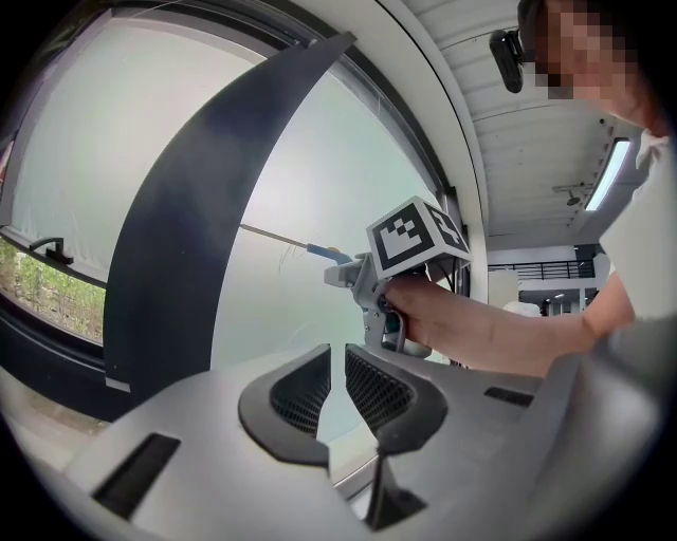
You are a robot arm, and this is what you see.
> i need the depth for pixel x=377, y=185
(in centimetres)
51.0 centimeters.
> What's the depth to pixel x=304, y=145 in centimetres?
31.9 centimeters.
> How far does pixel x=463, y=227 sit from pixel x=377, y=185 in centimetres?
247.0 centimeters.
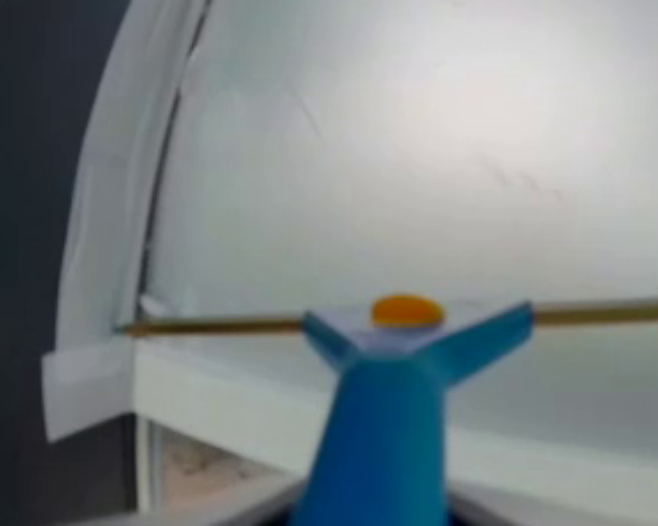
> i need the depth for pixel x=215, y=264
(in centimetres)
20.0 centimeters.
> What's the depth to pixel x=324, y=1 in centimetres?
19.0 centimeters.
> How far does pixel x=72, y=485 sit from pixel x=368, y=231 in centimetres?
24.0 centimeters.
